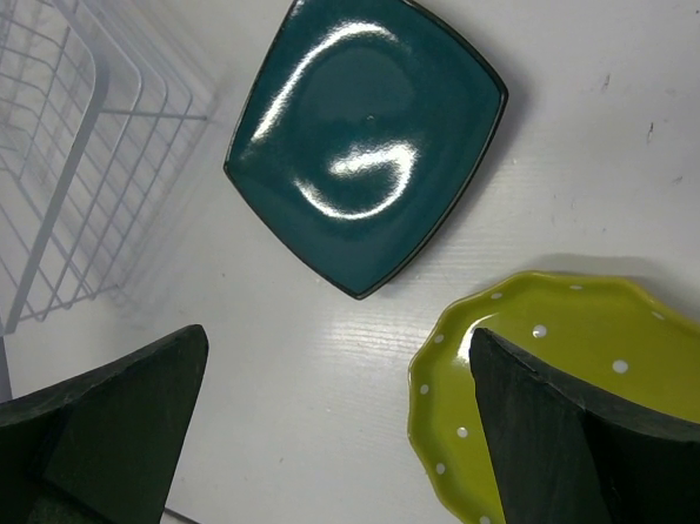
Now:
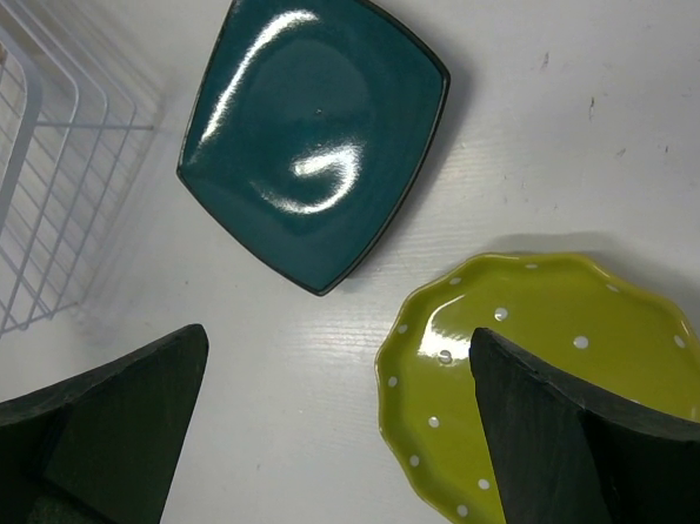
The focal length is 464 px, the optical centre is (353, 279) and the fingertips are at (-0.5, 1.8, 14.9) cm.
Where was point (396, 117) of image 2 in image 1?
[449, 129]
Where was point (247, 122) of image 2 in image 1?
[298, 124]
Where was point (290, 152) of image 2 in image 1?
[338, 156]
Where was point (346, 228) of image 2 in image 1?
[389, 235]
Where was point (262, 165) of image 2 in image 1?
[309, 167]
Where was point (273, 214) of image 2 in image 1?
[316, 215]
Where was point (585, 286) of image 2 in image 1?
[629, 311]
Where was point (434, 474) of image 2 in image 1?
[459, 483]
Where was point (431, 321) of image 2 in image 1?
[468, 333]
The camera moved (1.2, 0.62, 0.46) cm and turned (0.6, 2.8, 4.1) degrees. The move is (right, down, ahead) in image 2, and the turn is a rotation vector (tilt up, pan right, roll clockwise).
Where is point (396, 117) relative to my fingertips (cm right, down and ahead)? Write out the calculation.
Same point in image 1: (449, 129)
Lens distortion: small
Without the rotation = (449, 129) rotated by (-0.6, -2.8, -4.1) degrees = (415, 130)
Disparity in x = 415 - 396 = 19 px
Pixels from centre = 415 - 353 = 62 px
Depth = (focal length · move right - pixels from centre · move ahead) / disparity = (464 · 1.2 - 62 · 0.46) / 19 = (556.8 - 28.52) / 19 = 528.28 / 19 = 27.8 cm
Right of the camera = (x - centre x) · depth / focal length = (396 - 353) · 27.8 / 464 = 2.6 cm
Down from the camera = (y - centre y) · depth / focal length = (117 - 279) · 27.8 / 464 = -9.7 cm
From the fingertips = (right, down, depth) - fingertips = (2.6, -9.7, 27.8) - (-0.5, 1.8, 14.9) = (3.1, -11.5, 12.9) cm
Is that point where the fingertips would close? no
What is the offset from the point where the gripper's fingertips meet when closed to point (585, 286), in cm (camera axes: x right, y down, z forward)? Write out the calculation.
Same point in image 1: (629, 311)
Lens distortion: small, but the point shifts too little to triangulate reliably
Depth by eye ≈ 25.3 cm
Right of the camera ≈ 12.8 cm
Down from the camera ≈ 0.4 cm
From the fingertips = (right, down, depth) - fingertips = (12.8, 0.4, 25.3) - (-0.5, 1.8, 14.9) = (13.3, -1.4, 10.4) cm
Is that point where the fingertips would close? no
